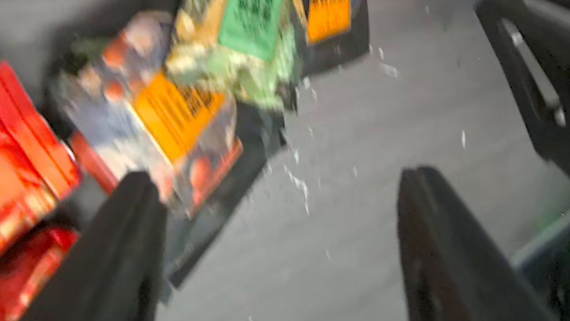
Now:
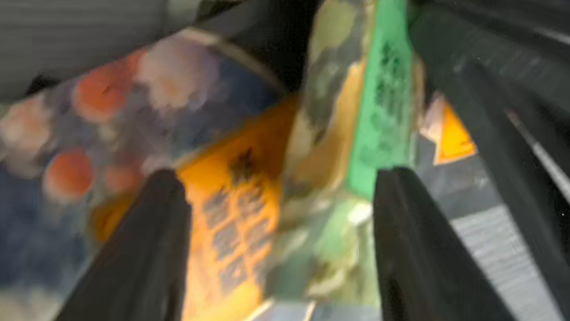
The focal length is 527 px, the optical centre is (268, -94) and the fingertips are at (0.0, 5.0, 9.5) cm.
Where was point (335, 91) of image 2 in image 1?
[206, 4]
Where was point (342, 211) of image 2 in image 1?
[221, 54]
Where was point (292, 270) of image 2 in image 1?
[185, 76]
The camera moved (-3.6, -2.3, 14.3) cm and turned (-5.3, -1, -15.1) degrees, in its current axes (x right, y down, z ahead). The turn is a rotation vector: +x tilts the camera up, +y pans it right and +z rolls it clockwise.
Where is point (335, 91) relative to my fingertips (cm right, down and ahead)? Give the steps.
In image 1: (206, 4)
Lens distortion: small
With the camera's turn undone = (206, 4) rotated by (5.3, 1, 15.1) degrees = (199, -63)
Disparity in y = -63 - 91 = -154 px
Pixels from centre = -63 - (-94) = 31 px
Depth = (focal length · move down - pixels from centre · move ahead) / disparity = (527 · (-2.3) - 31 · 14.3) / (-154) = (-1212.1 - 443.3) / (-154) = -1655.4 / (-154) = 10.7 cm
Right of the camera ≈ 1.4 cm
Down from the camera ≈ 3.5 cm
Offset = (right, down, depth) - fingertips = (1.4, 3.5, 10.7) - (0.0, 5.0, 9.5) = (1.4, -1.5, 1.2) cm
Between the fingers? no
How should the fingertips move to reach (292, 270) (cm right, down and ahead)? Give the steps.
In image 1: (185, 76)
Lens distortion: small
With the camera's turn undone = (185, 76) rotated by (5.3, 1, 15.1) degrees = (162, -2)
Disparity in y = -2 - 270 = -272 px
Pixels from centre = -2 - (-94) = 92 px
Depth = (focal length · move down - pixels from centre · move ahead) / disparity = (527 · (-2.3) - 92 · 14.3) / (-272) = (-1212.1 - 1315.6) / (-272) = -2527.7 / (-272) = 9.3 cm
Right of the camera ≈ 0.4 cm
Down from the camera ≈ 6.0 cm
Offset = (right, down, depth) - fingertips = (0.4, 6.0, 9.3) - (0.0, 5.0, 9.5) = (0.4, 1.0, -0.2) cm
Between the fingers? yes
